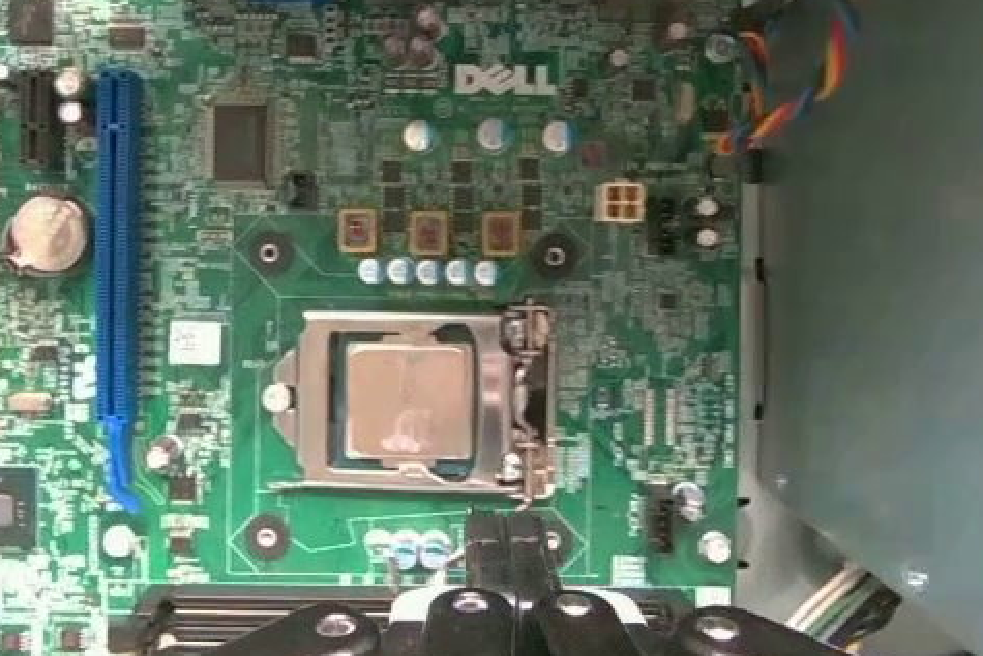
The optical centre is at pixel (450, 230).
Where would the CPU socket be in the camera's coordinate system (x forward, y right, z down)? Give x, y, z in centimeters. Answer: 20.9, -1.0, 4.4
